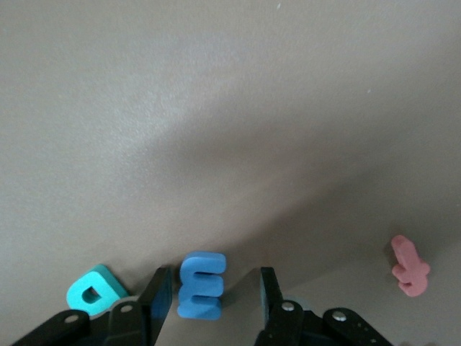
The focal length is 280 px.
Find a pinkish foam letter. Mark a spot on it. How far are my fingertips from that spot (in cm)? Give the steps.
Where the fingertips would meet: pixel (215, 281), depth: about 16.4 cm
Pinkish foam letter: pixel (410, 267), depth: about 15.1 cm
Ahead = object depth - fingertip depth = 15.1 - 16.4 = -1.3 cm
Right of the fingertips: about 10.7 cm
Down from the fingertips: about -1.2 cm
Total distance = sqrt(ahead^2 + right^2 + down^2) = sqrt((-1.3)^2 + 10.7^2 + (-1.2)^2) = 10.8 cm
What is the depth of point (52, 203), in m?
0.148
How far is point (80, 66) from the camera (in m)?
0.138
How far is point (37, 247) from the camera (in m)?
0.152
